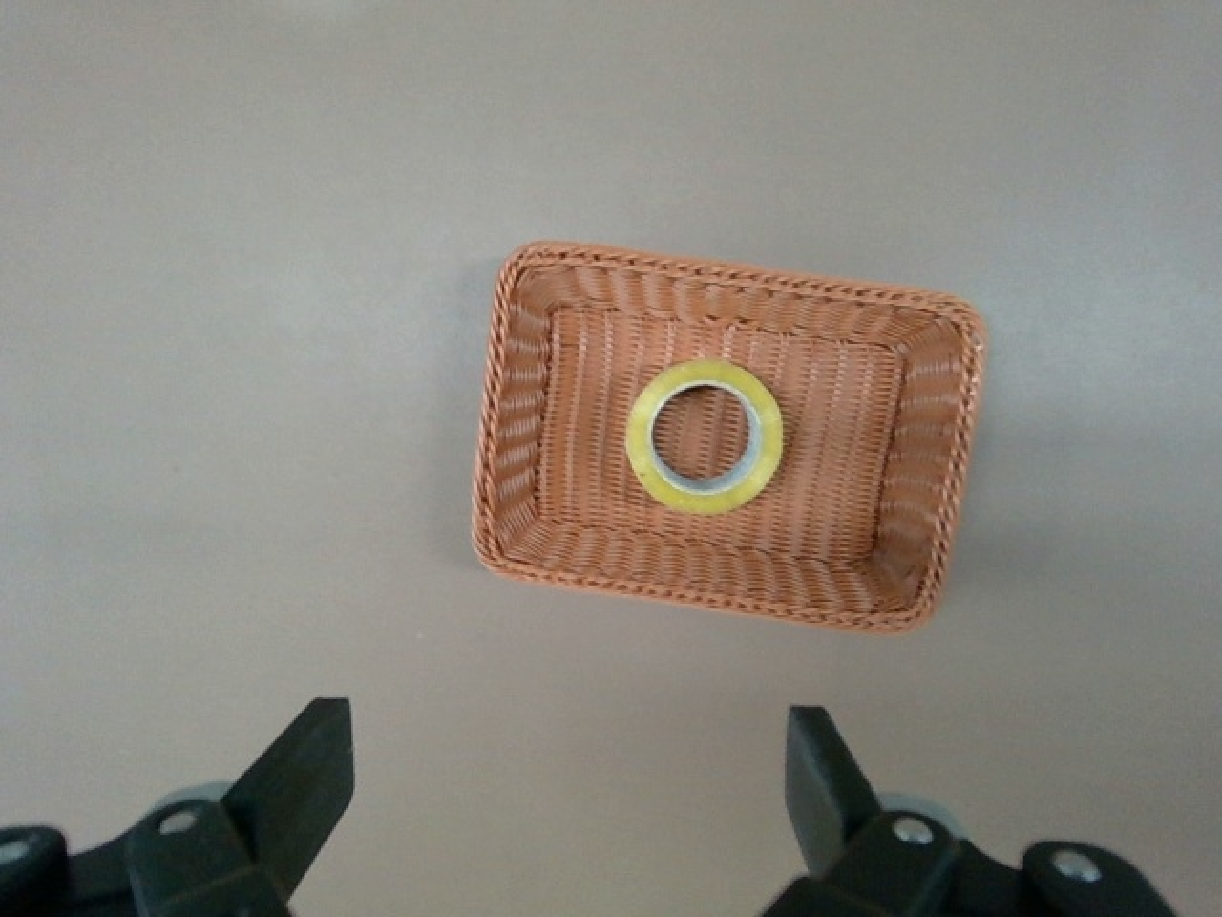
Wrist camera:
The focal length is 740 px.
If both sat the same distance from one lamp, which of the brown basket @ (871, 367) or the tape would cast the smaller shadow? the tape
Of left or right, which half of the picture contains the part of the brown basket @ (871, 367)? right
